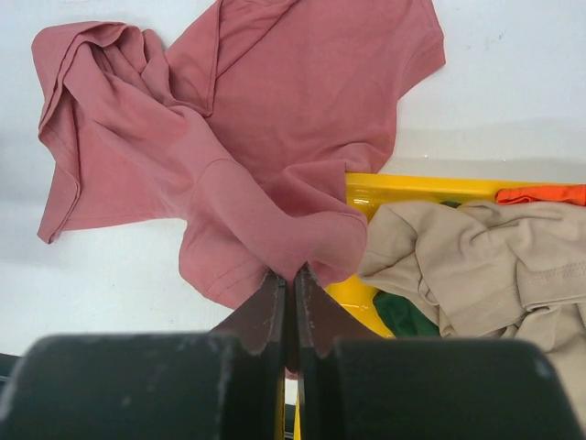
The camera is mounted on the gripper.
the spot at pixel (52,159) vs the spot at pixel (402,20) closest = The spot at pixel (402,20).
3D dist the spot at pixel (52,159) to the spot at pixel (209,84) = 228 millimeters.
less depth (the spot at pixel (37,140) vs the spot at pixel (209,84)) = The spot at pixel (209,84).
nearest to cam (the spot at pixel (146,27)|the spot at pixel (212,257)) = The spot at pixel (212,257).
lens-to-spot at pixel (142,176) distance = 385 millimeters.
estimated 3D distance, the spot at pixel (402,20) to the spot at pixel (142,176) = 308 millimeters.
